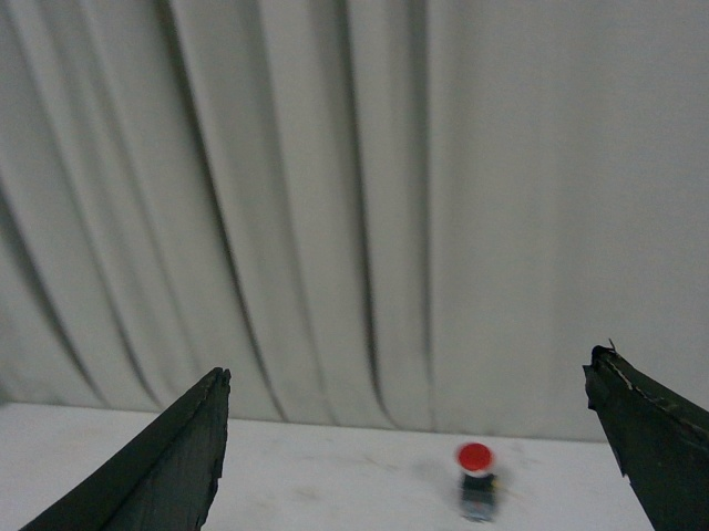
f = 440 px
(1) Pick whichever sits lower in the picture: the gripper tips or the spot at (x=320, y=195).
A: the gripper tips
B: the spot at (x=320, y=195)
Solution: A
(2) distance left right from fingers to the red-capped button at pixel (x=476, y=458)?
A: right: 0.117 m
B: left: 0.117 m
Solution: A
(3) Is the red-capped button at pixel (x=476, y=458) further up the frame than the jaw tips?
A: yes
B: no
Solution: B
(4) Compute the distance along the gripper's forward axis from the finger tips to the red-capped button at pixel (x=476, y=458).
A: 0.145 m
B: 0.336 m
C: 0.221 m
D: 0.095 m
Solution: C
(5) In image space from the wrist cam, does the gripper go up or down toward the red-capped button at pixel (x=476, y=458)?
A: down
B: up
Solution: A
